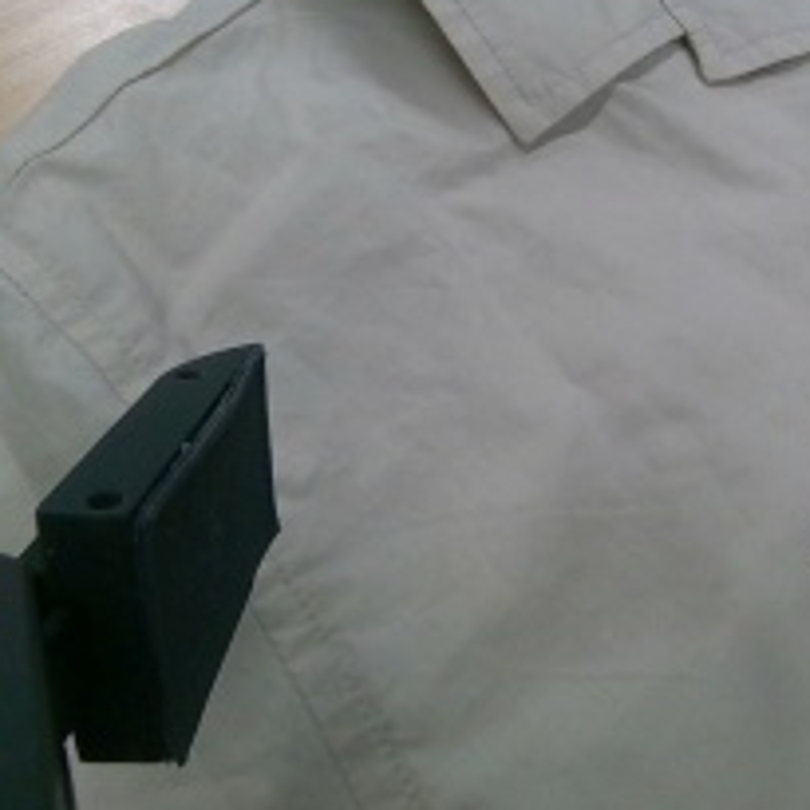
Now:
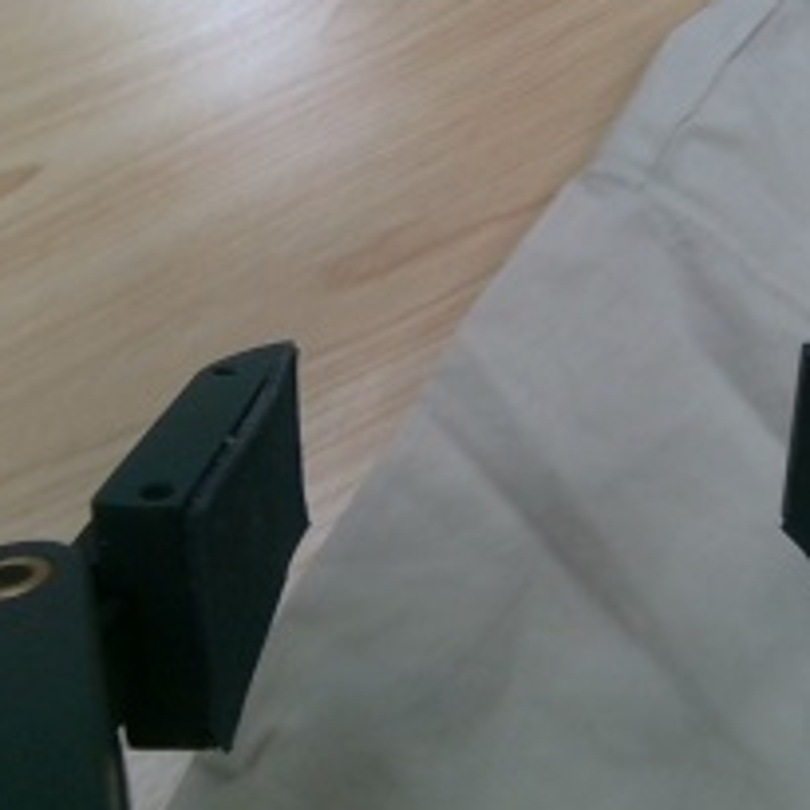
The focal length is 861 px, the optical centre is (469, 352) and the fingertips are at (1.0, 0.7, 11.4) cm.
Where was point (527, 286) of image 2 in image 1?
out of view
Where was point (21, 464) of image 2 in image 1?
out of view
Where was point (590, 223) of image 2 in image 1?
out of view
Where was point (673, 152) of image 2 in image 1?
[15, 191]
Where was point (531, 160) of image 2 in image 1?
out of view
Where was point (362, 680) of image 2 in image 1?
out of view
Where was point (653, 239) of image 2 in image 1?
out of view
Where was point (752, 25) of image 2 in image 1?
[183, 43]
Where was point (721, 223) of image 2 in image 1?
[41, 268]
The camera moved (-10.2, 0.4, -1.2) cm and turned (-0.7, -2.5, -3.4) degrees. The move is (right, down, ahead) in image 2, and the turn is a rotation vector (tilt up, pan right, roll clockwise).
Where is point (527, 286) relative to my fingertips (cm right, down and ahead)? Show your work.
In image 1: out of view, so can't triangulate
Depth ≈ 14.1 cm
Right of the camera = (x - centre x) × depth / focal length = (527 - 469) × 14.1 / 861 = 0.9 cm
Down from the camera = (y - centre y) × depth / focal length = (286 - 352) × 14.1 / 861 = -1.1 cm
Offset = (right, down, depth) - fingertips = (0.9, -1.1, 14.1) - (1.0, 0.7, 11.4) = (-0.1, -1.8, 2.7) cm
If I closed now, would that point be between the fingertips? no
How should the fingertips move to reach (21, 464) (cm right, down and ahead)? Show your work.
In image 1: out of view, so can't triangulate
Depth ≈ 13.3 cm
Right of the camera = (x - centre x) × depth / focal length = (21 - 469) × 13.3 / 861 = -6.9 cm
Down from the camera = (y - centre y) × depth / focal length = (464 - 352) × 13.3 / 861 = 1.7 cm
Offset = (right, down, depth) - fingertips = (-6.9, 1.7, 13.3) - (1.0, 0.7, 11.4) = (-7.9, 1.0, 1.9) cm
If I closed now, would that point be between the fingertips? no
